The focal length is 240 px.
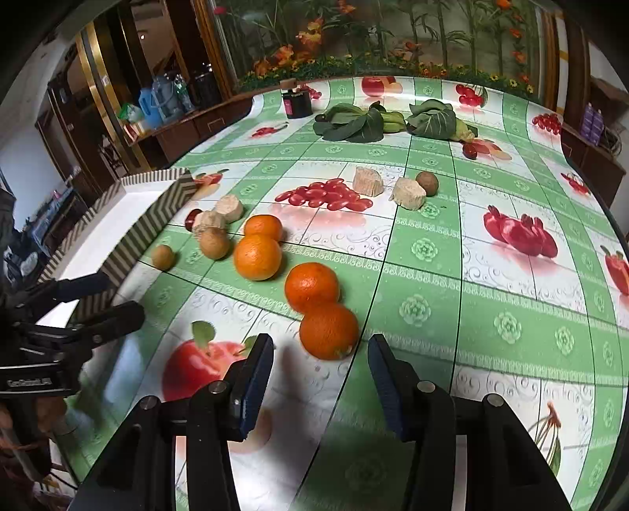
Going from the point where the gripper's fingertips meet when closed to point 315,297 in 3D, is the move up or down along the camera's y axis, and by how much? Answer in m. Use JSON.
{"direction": "up", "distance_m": 0.027}

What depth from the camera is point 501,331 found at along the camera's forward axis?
0.121m

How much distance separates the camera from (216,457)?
0.045 meters

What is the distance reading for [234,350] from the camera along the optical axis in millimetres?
145

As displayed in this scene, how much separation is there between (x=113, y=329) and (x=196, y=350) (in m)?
0.063

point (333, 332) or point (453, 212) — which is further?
point (453, 212)

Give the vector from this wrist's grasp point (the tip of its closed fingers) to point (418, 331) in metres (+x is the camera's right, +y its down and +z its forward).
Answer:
(0.060, -0.006, 0.005)

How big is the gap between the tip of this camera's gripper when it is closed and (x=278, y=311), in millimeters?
42

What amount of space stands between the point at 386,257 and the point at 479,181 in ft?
0.562

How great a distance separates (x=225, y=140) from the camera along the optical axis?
427 mm

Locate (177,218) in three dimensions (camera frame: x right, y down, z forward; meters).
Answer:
(-0.173, -0.076, 0.260)

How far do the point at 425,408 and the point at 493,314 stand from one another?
106 mm

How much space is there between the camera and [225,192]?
272 millimetres

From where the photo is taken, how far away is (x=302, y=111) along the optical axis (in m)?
0.413

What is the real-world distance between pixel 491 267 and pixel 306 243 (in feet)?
0.486

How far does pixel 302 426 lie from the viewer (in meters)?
0.112

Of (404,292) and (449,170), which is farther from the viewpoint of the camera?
(449,170)

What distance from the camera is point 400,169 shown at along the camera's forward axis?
0.787 ft

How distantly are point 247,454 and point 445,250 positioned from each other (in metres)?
0.191

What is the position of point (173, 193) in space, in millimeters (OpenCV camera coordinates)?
(-179, -109, 253)

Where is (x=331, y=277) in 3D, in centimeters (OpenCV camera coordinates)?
(0.8, -0.1, 13.7)

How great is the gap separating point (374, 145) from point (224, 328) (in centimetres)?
28.8

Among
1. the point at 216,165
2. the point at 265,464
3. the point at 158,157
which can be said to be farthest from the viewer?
the point at 158,157

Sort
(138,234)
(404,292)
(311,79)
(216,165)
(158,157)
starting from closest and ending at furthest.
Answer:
(404,292) → (138,234) → (216,165) → (311,79) → (158,157)

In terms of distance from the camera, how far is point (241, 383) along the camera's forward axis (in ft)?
0.255

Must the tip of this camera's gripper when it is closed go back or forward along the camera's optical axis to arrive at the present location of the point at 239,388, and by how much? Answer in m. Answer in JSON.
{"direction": "back", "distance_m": 0.054}

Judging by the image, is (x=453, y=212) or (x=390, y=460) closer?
(x=390, y=460)
